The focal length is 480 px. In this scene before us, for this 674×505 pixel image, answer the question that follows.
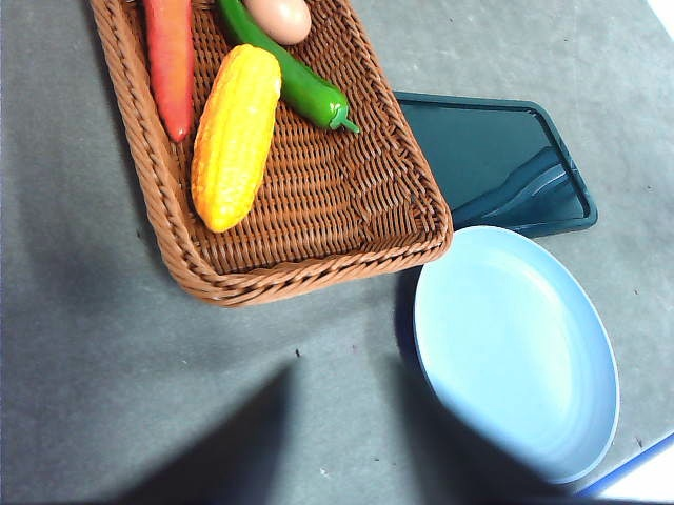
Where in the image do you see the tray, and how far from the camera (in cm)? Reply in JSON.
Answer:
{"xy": [490, 158], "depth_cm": 49.3}

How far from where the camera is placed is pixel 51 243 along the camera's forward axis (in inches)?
10.97

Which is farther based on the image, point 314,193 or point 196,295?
point 314,193

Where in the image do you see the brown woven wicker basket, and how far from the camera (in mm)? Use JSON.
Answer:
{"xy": [348, 216], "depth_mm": 368}

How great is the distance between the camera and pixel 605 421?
0.383m

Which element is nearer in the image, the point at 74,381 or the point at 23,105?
the point at 74,381

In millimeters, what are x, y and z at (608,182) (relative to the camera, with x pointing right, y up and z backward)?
(318, 85, -581)

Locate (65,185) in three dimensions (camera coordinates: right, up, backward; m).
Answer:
(-0.172, 0.042, -0.297)

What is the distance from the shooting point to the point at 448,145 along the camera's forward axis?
1.542ft

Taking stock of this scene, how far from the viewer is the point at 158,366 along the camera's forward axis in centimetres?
27.6

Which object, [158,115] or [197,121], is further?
[197,121]

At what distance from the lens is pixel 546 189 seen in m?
0.512

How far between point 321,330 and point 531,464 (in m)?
0.186

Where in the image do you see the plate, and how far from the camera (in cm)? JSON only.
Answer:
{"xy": [513, 348], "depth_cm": 39.8}

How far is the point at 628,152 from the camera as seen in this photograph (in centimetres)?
63.6

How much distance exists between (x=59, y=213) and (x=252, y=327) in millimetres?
134

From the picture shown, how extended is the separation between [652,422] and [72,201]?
0.505 metres

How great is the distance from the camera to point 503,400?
0.372 m

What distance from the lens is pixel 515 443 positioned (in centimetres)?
35.9

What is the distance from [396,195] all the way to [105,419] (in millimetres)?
234

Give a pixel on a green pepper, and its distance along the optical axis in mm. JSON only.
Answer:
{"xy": [297, 79], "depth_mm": 367}
